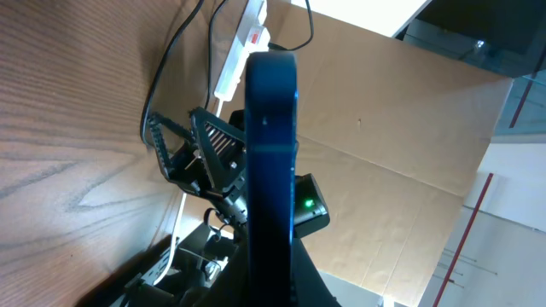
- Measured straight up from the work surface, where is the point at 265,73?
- 15.7 centimetres
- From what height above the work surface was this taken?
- 16.6 centimetres
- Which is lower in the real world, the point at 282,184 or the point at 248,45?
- the point at 248,45
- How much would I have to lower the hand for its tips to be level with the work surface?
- 17.5 centimetres
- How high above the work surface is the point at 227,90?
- 2.4 centimetres
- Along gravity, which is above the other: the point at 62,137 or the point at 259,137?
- the point at 259,137
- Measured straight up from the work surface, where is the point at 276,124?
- 16.3 centimetres
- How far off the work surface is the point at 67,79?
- 0.0 centimetres
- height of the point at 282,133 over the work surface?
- 16.4 centimetres
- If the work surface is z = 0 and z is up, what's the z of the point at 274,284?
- 17.6 centimetres
